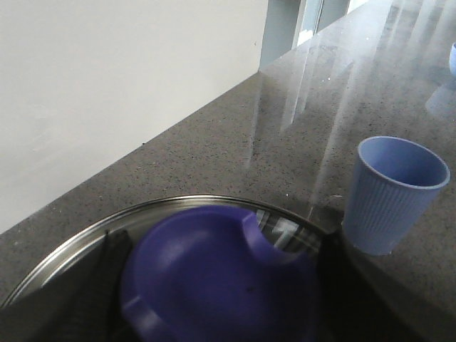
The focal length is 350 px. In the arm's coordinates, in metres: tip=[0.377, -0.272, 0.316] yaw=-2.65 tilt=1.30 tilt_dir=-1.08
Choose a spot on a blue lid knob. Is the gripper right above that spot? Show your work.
Blue lid knob: pixel (217, 277)
Going straight down, the gripper lands at: (226, 264)
Gap right in the picture ≈ -0.004 m
Gap up in the picture ≈ -0.005 m
Picture right, in the arm's axes = (cos(yaw), sin(yaw)) = (cos(-2.65), sin(-2.65)) = (-0.882, -0.472)
Picture up, in the arm's axes = (-sin(yaw), cos(yaw)) = (0.472, -0.882)
Move = gap right * picture right + gap up * picture up = -0.004 * (-0.882, -0.472) + (-0.005) * (0.472, -0.882) = (0.001, 0.006) m
New position = tip + move = (0.377, -0.272) + (0.001, 0.006) = (0.378, -0.266) m
Distance to move = sqrt(0.001^2 + 0.006^2) = 0.006 m
Lined up (within 0.02 m)? 0.006 < 0.02, so yes
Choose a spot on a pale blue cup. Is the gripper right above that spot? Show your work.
Pale blue cup: pixel (396, 192)
Going straight down, the gripper lands at: (226, 264)
Gap right in the picture ≈ 0.159 m
Gap up in the picture ≈ 0.166 m
Picture right, in the arm's axes = (cos(yaw), sin(yaw)) = (cos(-2.65), sin(-2.65)) = (-0.882, -0.472)
Picture up, in the arm's axes = (-sin(yaw), cos(yaw)) = (0.472, -0.882)
Move = gap right * picture right + gap up * picture up = 0.159 * (-0.882, -0.472) + 0.166 * (0.472, -0.882) = (-0.062, -0.221) m
New position = tip + move = (0.377, -0.272) + (-0.062, -0.221) = (0.315, -0.493) m
Distance to move = sqrt((-0.062)^2 + (-0.221)^2) = 0.230 m
Lined up (within 0.02 m)? 0.230 >= 0.02, so no
